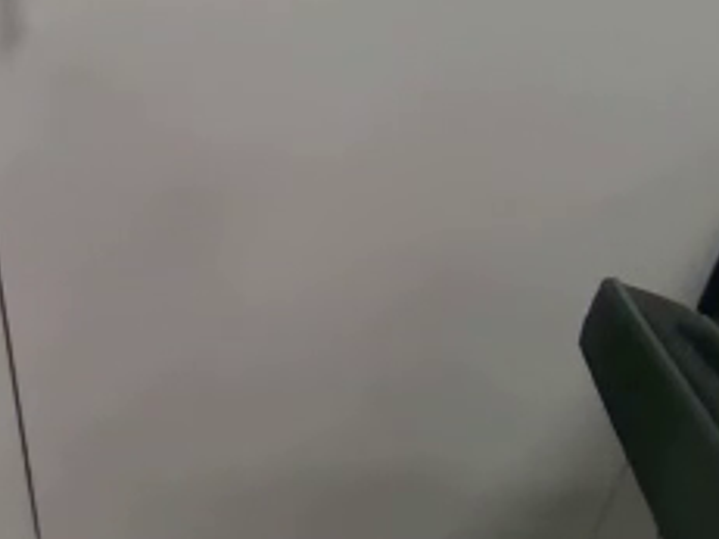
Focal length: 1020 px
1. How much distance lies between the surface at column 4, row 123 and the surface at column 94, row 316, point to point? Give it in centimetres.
13.8 cm
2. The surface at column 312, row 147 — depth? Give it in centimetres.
53.7 cm
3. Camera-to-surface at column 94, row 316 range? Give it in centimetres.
58.4 cm
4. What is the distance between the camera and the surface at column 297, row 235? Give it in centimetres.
57.3 cm
